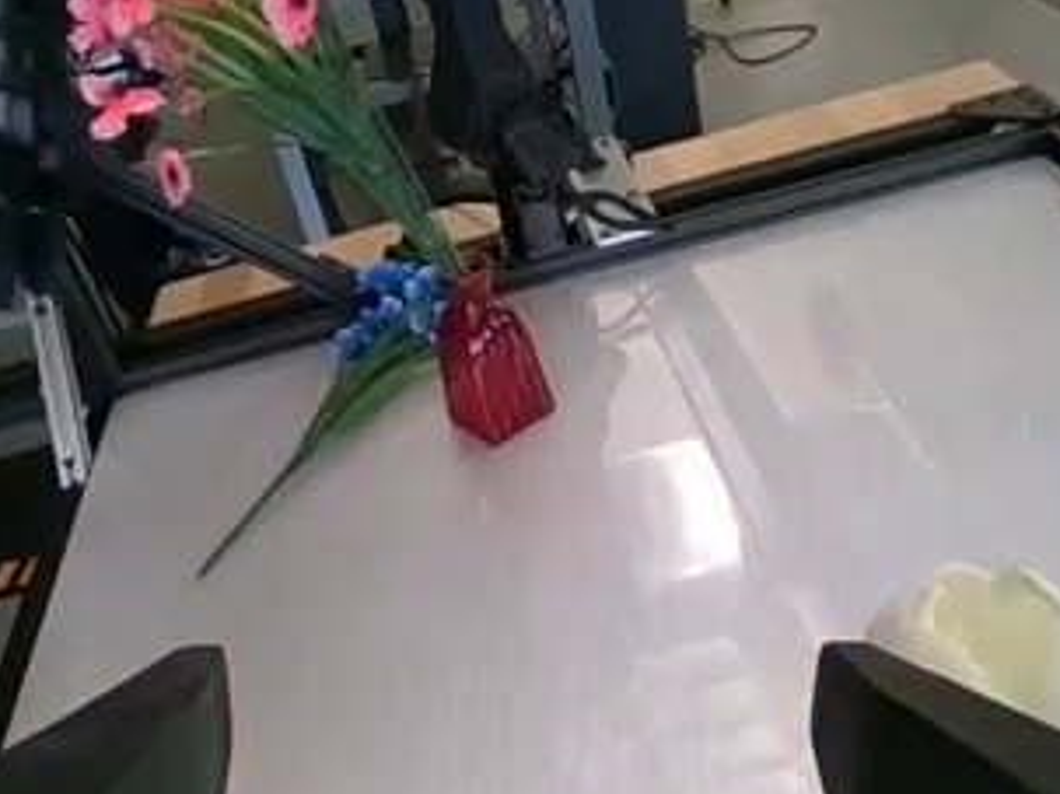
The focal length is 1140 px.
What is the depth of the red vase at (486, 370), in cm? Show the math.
True span ≈ 9.2 cm
Edges: (450, 298), (518, 432)
Span in pixels = √((518 − 450)² + (432 − 298)²) = 150 px
Depth = focal length × true span ÷ span in pixels = 1140 × 9.2 ÷ 150 = 69.9 cm
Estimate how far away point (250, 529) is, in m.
0.72
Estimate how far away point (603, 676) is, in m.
0.55
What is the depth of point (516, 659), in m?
0.57
